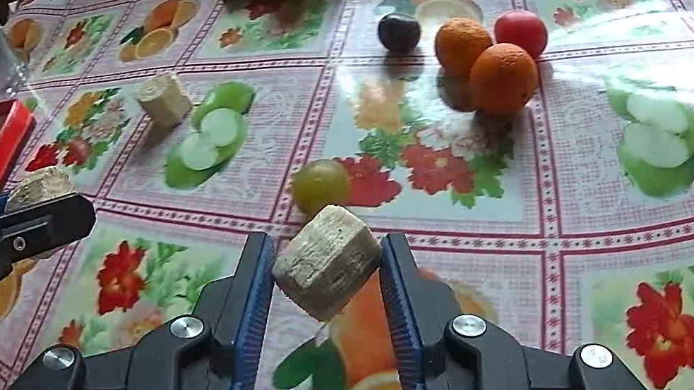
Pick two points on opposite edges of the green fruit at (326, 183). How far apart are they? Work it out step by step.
True span ~ 2.7 cm
Edges: (291, 196), (348, 176)
Span in the image = sqrt((348 - 291)**2 + (196 - 176)**2) = 60 px
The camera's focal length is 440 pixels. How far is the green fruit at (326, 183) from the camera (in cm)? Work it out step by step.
Depth = focal length * true span / span in the image = 440 * 2.7 / 60 = 19.8 cm
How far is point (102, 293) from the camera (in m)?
0.195
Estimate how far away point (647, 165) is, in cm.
16.1
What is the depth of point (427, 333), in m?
0.074
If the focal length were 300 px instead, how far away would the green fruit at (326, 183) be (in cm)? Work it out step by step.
Depth = focal length * true span / span in the image = 300 * 2.7 / 60 = 13.5 cm
